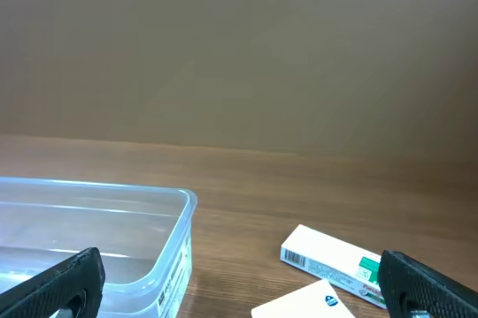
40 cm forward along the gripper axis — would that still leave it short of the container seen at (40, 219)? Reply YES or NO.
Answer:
NO
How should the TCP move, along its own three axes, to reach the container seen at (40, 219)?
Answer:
Go 244 mm to the left, 131 mm down and 197 mm forward.
